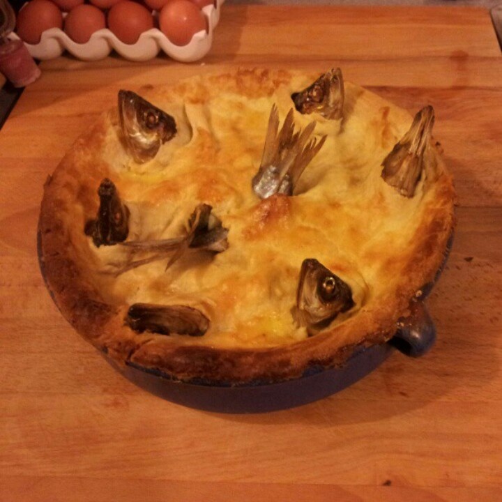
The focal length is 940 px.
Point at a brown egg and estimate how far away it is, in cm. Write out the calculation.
Location: (84, 22)
Edges: (66, 33), (102, 11)
Size in pixels = √((102 − 66)² + (33 − 11)²) = 42 px
Physical size ≈ 4.1 cm
Depth = focal length × physical size ÷ size in pixels = 940 × 4.1 ÷ 42 = 91.8 cm
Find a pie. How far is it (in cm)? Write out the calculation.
Location: (245, 225)
Edges: (41, 256), (454, 192)
Size in pixels = √((454 − 41)² + (256 − 192)²) = 418 px
Physical size ≈ 30.0 cm
Depth = focal length × physical size ÷ size in pixels = 940 × 30.0 ÷ 418 = 67.5 cm
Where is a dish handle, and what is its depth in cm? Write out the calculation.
Location: (415, 331)
Edges: (409, 355), (422, 301)
Size in pixels = √((422 − 409)² + (355 − 301)²) = 56 px
Physical size ≈ 3.6 cm
Depth = focal length × physical size ÷ size in pixels = 940 × 3.6 ÷ 56 = 60.4 cm
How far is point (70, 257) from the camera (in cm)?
64.7
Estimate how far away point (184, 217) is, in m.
0.695
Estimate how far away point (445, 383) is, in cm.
68.5
